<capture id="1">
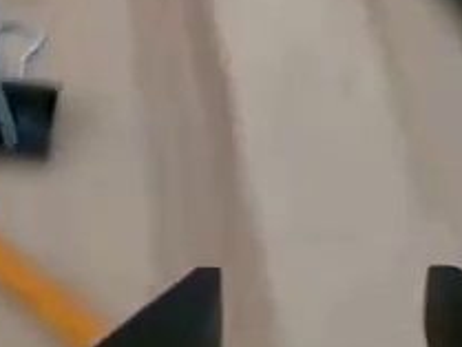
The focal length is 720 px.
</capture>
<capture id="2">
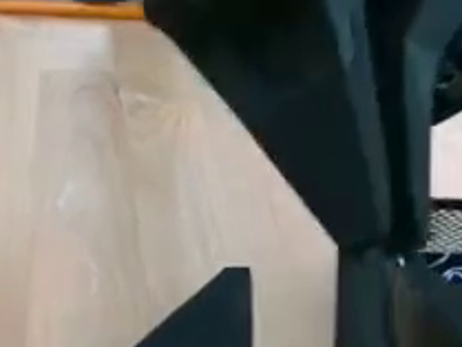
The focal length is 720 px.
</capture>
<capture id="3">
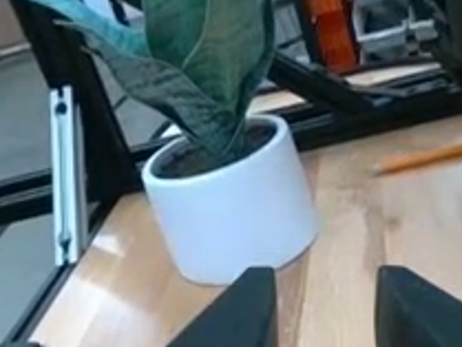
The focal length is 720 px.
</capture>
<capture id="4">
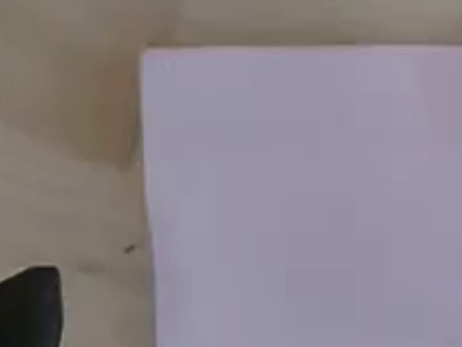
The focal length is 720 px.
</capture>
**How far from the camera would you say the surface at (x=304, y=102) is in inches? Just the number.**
5.7

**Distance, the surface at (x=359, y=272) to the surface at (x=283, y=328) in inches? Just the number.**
0.8

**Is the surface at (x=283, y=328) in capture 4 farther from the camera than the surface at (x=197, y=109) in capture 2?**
No

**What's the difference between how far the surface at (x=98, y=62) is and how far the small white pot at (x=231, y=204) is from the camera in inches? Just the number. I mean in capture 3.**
7.9

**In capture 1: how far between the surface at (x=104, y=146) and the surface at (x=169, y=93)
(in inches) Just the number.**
0.9

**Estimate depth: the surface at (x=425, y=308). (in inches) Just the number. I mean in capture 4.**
6.2

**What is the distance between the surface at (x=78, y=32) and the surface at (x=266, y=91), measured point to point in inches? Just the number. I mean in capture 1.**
2.1

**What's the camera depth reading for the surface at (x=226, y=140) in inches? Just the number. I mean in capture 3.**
17.3

